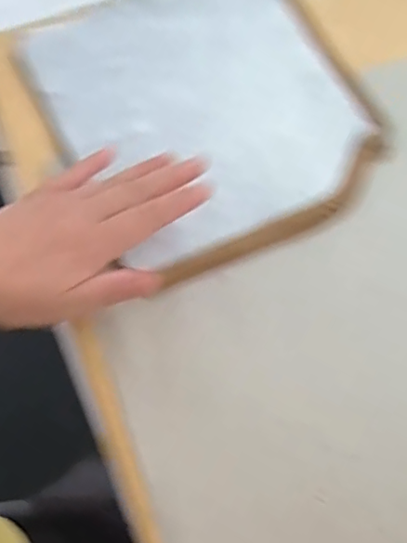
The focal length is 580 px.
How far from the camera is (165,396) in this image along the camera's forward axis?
368mm

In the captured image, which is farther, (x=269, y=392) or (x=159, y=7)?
(x=159, y=7)

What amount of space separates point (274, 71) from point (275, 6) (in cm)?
6.2

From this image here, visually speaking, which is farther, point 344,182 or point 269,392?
point 344,182

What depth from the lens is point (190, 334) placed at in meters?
0.382

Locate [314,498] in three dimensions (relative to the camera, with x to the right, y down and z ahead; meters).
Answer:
(0.068, 0.140, 0.354)

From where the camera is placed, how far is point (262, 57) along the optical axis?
18.20 inches

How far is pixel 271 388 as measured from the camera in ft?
1.250

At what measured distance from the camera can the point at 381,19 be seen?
492 millimetres

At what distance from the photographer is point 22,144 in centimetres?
44.5

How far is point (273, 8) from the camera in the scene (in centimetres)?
48.1

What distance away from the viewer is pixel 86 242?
355 millimetres

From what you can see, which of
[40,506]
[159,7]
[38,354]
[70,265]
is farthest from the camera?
[38,354]

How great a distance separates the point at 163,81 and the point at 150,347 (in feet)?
0.667

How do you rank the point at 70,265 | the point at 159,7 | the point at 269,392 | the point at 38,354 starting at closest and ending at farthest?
the point at 70,265
the point at 269,392
the point at 159,7
the point at 38,354

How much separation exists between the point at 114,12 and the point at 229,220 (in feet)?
0.676

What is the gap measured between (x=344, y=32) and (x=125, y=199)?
0.244 m

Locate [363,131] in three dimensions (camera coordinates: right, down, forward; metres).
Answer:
(0.116, -0.102, 0.442)

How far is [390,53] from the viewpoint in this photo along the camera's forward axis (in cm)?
48.2

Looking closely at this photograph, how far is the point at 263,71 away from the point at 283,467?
0.953 ft

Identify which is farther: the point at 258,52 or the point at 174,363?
the point at 258,52

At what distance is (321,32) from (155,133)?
0.539 feet

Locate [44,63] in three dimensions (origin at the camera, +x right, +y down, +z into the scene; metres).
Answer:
(-0.123, -0.160, 0.455)
